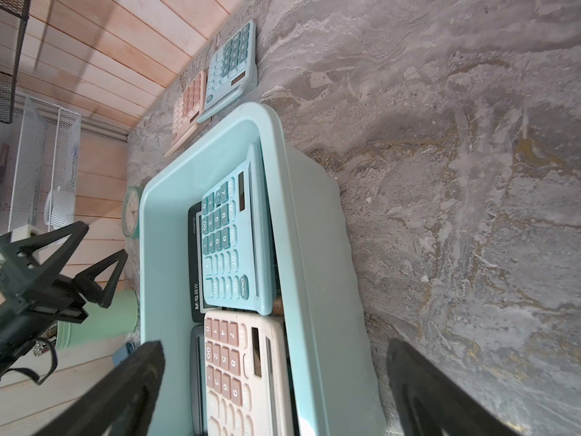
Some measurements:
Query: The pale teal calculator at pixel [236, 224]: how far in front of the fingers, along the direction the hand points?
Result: Approximately 0.128 m
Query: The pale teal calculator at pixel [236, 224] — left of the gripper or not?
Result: Yes
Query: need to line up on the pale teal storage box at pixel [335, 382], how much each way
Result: Right by 0.037 m, then down by 0.073 m
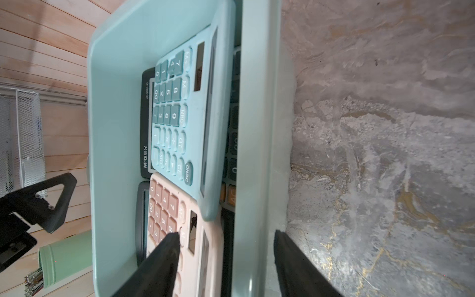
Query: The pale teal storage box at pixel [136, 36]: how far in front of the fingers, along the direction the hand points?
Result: Approximately 0.126 m
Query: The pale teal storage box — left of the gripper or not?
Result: Yes
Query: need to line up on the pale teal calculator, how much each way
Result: Left by 0.031 m, then up by 0.066 m
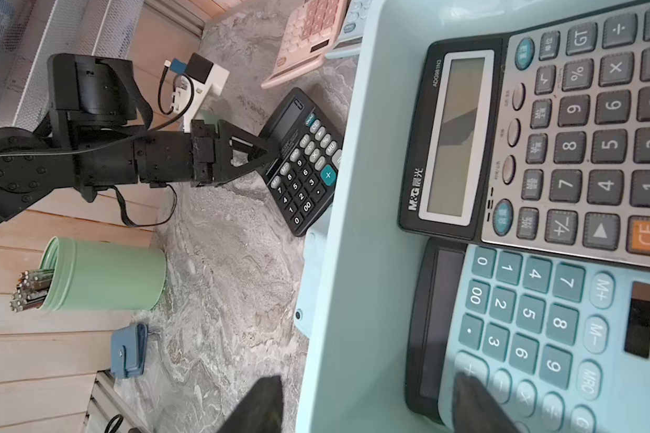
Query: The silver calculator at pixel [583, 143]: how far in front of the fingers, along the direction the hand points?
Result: Approximately 0.129 m
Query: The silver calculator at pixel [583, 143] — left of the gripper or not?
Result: No
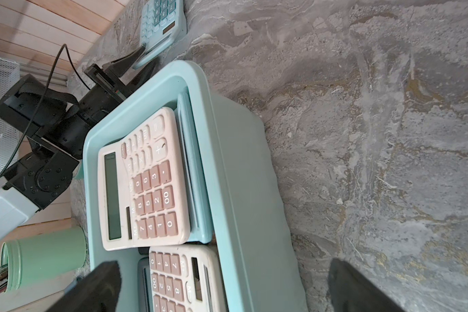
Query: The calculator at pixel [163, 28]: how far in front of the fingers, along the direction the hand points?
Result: Approximately 0.386 m
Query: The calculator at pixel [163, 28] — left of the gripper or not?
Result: Yes
